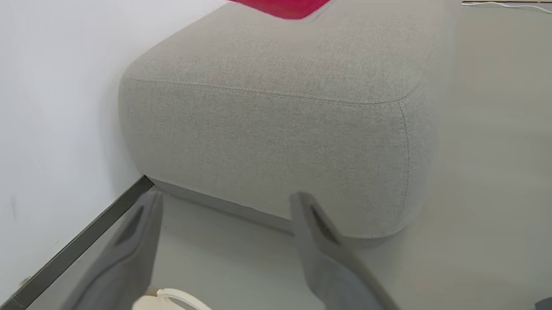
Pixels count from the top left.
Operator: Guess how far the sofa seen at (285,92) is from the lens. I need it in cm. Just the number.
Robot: 44.8
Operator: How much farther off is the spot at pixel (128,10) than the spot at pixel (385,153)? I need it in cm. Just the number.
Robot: 22.7
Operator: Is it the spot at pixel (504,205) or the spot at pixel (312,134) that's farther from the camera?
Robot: spot at pixel (504,205)
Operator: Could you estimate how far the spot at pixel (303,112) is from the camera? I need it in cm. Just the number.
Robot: 43.6
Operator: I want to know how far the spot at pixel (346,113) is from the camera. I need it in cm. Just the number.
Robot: 41.8
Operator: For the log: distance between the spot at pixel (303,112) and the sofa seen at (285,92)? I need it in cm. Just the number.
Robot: 3.8
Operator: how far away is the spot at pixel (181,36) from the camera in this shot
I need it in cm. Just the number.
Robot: 62.4
